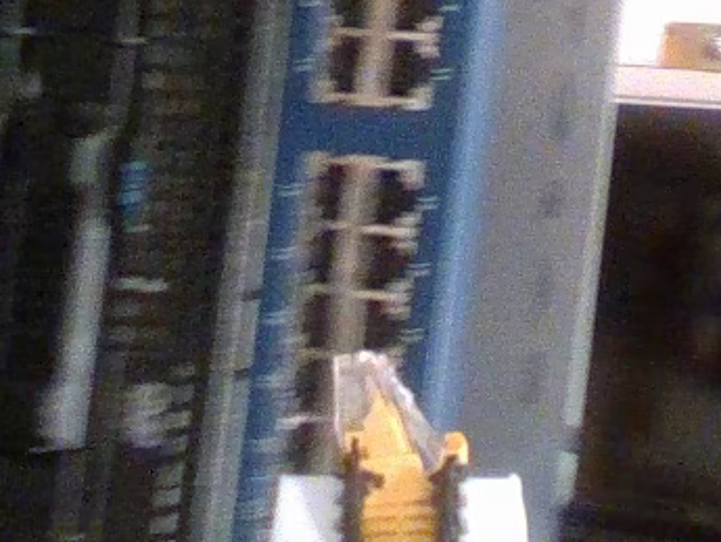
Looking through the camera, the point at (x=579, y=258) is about 17.5in away.
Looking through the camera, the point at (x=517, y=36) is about 12.0in away.
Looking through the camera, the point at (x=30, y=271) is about 11.2in away.
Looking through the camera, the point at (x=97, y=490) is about 11.1in away.
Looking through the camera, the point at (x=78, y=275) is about 11.1in away.
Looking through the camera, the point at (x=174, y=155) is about 10.9in away.
